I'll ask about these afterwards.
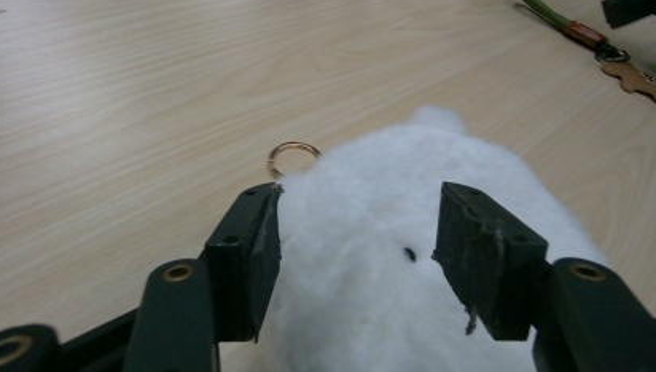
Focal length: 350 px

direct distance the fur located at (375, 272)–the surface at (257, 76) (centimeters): 15.0
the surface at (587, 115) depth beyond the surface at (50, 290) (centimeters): 13.1
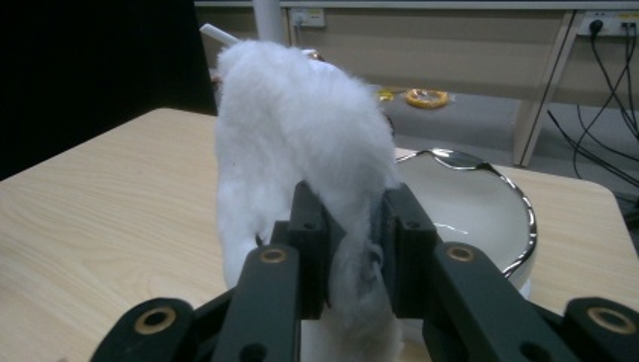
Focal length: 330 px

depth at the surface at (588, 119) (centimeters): 176.4
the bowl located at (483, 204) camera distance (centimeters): 25.9
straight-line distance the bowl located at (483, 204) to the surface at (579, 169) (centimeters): 157.0
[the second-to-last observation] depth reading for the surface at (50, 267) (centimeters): 13.2
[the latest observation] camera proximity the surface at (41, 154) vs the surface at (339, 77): surface at (339, 77)
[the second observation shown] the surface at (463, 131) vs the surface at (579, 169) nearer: surface at (579, 169)
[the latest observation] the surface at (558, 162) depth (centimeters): 151.2
